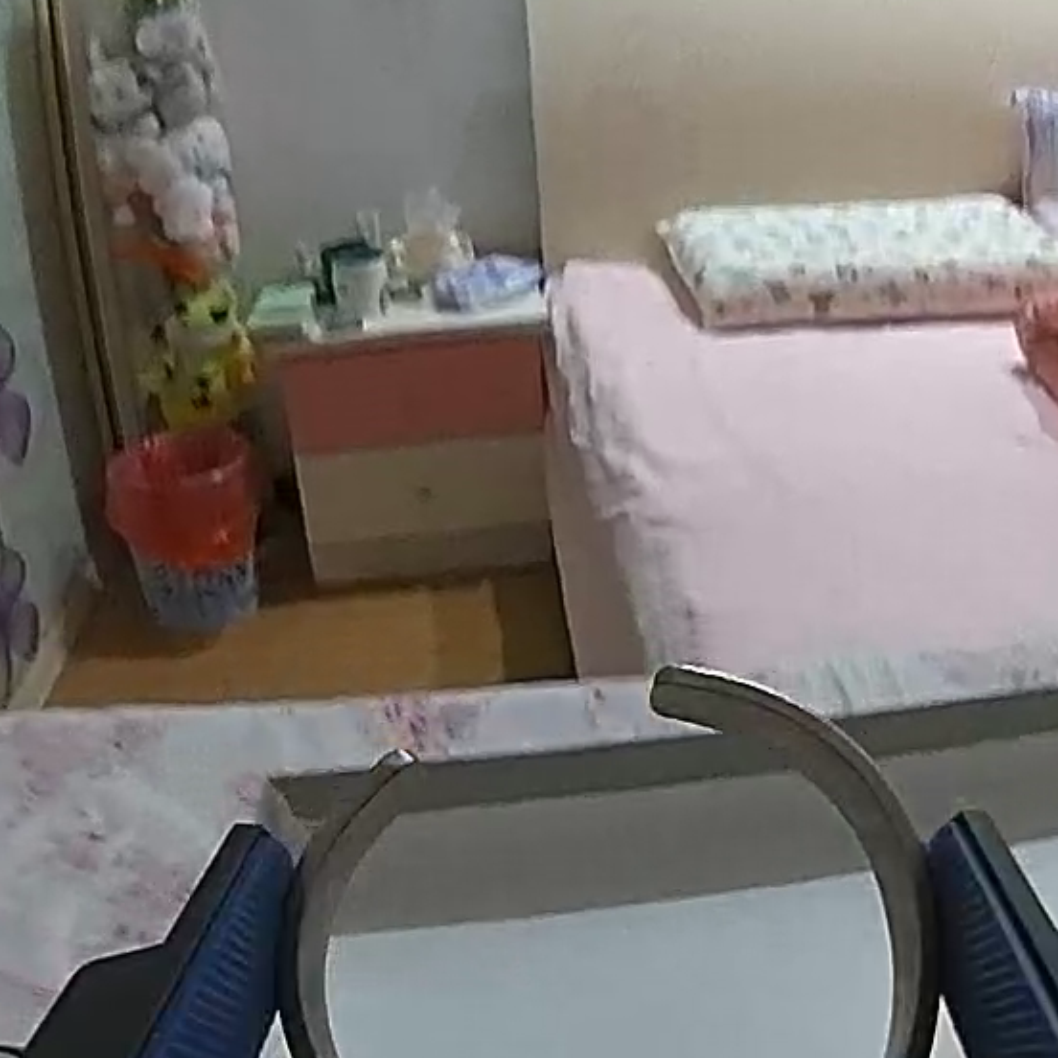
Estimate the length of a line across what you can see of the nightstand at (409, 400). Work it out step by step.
Actual size: about 47.1 cm
Edge pixels: (402, 303), (423, 575)
Apparent size = sqrt((423 - 402)^2 + (575 - 303)^2) = 273 px
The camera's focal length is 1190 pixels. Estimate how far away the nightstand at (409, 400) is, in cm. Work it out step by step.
Distance from the camera = focal length * actual size / apparent size = 1190 * 47.1 / 273 = 205.3 cm
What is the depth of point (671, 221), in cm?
207.1
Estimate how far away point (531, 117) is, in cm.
209.0
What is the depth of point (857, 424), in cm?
142.9
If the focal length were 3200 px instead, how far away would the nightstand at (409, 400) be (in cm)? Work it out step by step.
Distance from the camera = focal length * actual size / apparent size = 3200 * 47.1 / 273 = 552.1 cm
